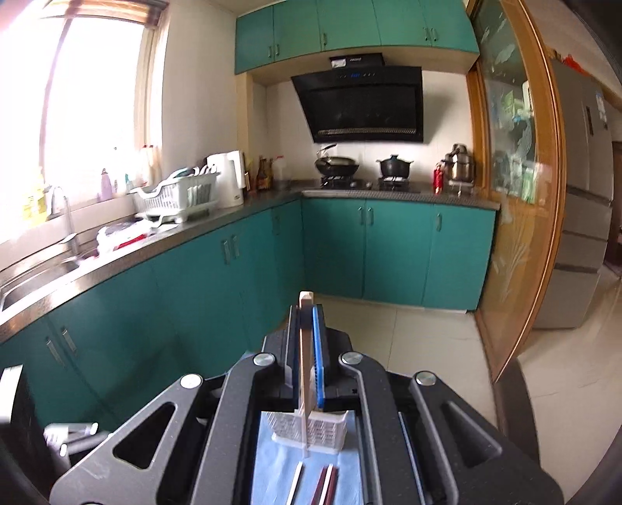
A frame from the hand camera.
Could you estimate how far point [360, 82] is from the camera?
1.28 m
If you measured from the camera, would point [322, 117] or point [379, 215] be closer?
point [379, 215]
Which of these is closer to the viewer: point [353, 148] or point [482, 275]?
point [482, 275]
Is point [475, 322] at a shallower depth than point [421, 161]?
yes
